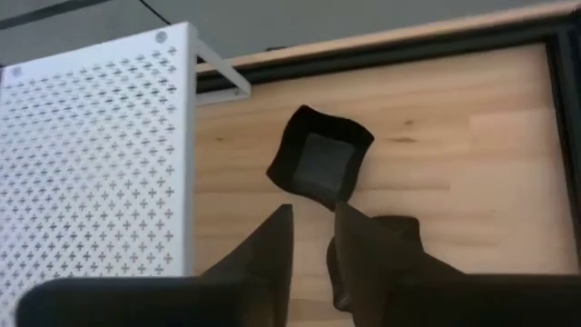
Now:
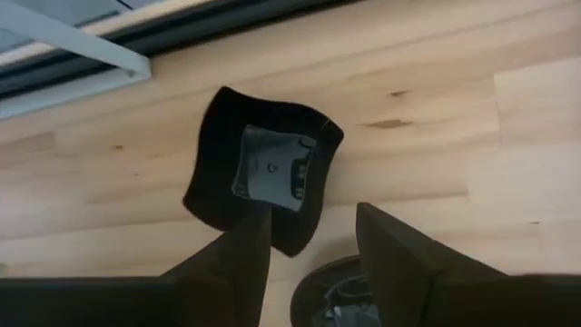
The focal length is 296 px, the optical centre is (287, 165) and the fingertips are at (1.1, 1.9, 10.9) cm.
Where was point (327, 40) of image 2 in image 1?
[367, 86]
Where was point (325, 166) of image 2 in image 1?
[358, 163]
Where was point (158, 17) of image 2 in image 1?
[266, 61]
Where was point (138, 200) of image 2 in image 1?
[229, 175]
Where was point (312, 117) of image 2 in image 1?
[356, 130]
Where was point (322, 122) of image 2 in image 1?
[362, 131]
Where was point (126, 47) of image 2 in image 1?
[243, 76]
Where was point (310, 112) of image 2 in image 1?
[357, 126]
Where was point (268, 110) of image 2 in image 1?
[330, 122]
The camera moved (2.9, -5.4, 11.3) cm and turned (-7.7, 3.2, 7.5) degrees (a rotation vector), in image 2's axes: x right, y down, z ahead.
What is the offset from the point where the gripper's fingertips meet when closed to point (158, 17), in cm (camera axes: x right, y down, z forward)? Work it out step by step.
In image 1: (266, 61)
Lens distortion: small
Corrected for the turn = (266, 61) rotated by (7.7, -3.2, -7.5) degrees = (231, 18)
Shift in x = 231 - 158 = 73 px
Pixels from centre = 231 - 287 = -56 px
Depth = (focal length * move right - pixels from centre * move ahead) / shift = (296 * 2.9 - (-56) * 11.3) / 73 = (858.4 - (-632.8)) / 73 = 1491.2 / 73 = 20.4 cm
Right of the camera = (x - centre x) * depth / focal length = (158 - 287) * 20.4 / 296 = -8.9 cm
Down from the camera = (y - centre y) * depth / focal length = (17 - 165) * 20.4 / 296 = -10.2 cm
From the fingertips = (right, down, depth) - fingertips = (-8.9, -10.2, 20.4) - (1.1, 1.9, 10.9) = (-10.0, -12.1, 9.5) cm
Between the fingers? no
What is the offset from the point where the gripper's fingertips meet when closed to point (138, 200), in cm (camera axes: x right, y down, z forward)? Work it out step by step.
In image 1: (229, 175)
Lens distortion: small
Corrected for the turn = (229, 175) rotated by (7.7, -3.2, -7.5) degrees = (211, 144)
Shift in x = 211 - 138 = 73 px
Pixels from centre = 211 - 287 = -76 px
Depth = (focal length * move right - pixels from centre * move ahead) / shift = (296 * 2.9 - (-76) * 11.3) / 73 = (858.4 - (-858.8)) / 73 = 1717.2 / 73 = 23.5 cm
Right of the camera = (x - centre x) * depth / focal length = (138 - 287) * 23.5 / 296 = -11.8 cm
Down from the camera = (y - centre y) * depth / focal length = (200 - 165) * 23.5 / 296 = 2.8 cm
From the fingertips = (right, down, depth) - fingertips = (-11.8, 2.8, 23.5) - (1.1, 1.9, 10.9) = (-12.9, 0.9, 12.6) cm
Between the fingers? no
